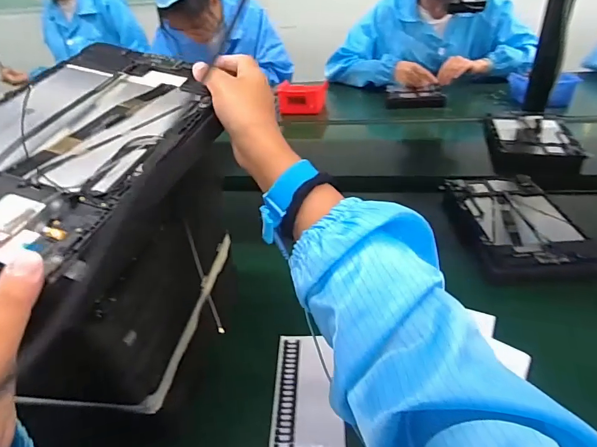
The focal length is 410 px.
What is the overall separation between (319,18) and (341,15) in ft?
0.390

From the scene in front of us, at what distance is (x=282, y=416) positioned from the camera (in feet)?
1.355

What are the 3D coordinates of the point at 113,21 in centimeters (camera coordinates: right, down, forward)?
(-64.4, -70.1, 142.8)

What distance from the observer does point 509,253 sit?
58.2 cm

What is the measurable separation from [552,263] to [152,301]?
1.669 ft

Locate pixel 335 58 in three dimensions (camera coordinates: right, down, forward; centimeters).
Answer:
(11.7, -52.7, 132.0)

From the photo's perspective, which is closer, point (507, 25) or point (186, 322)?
point (186, 322)

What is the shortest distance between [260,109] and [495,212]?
501 millimetres

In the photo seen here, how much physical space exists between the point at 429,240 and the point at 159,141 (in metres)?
0.208

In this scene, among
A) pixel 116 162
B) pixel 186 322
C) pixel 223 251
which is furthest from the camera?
pixel 223 251

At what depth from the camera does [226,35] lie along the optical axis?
137.1 cm

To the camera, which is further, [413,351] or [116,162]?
[116,162]

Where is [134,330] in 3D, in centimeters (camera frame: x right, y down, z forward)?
(-12.1, 7.9, 30.3)

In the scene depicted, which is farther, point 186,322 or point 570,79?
point 570,79

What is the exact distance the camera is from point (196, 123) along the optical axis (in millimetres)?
307

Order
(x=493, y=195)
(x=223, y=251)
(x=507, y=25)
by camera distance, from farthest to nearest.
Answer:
1. (x=507, y=25)
2. (x=493, y=195)
3. (x=223, y=251)

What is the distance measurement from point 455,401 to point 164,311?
0.804ft

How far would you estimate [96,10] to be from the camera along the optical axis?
143.2 centimetres

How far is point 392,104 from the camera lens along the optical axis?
1.170 metres

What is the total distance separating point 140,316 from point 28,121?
16.4cm

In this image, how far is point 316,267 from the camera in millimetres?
266

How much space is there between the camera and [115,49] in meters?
0.375

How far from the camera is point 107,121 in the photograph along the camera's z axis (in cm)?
29.9
